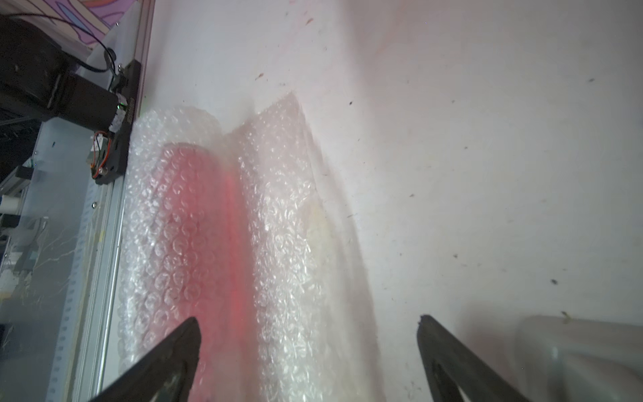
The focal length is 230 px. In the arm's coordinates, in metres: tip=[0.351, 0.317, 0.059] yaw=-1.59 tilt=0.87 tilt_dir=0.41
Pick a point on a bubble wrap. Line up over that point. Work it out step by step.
Bubble wrap: at (255, 277)
Going straight down, the gripper lands at: (349, 313)
Gap right in the image: about -0.074 m
Gap up in the image: about 0.020 m
Image right, in the arm's axes = (cos(yaw), sin(yaw)) = (cos(-1.59), sin(-1.59)) = (-0.019, -1.000)
Image up, in the arm's axes = (-sin(yaw), cos(yaw)) = (1.000, -0.019)
Move = gap right * image right + gap up * image up = -0.074 * (-0.019, -1.000) + 0.020 * (1.000, -0.019) = (0.021, 0.074) m
Target = tip + move = (0.351, 0.317) + (0.021, 0.074) = (0.372, 0.391) m
Length of the move = sqrt(0.021^2 + 0.074^2) = 0.077 m
Already lined up (within 0.02 m)? 0.077 >= 0.02, so no
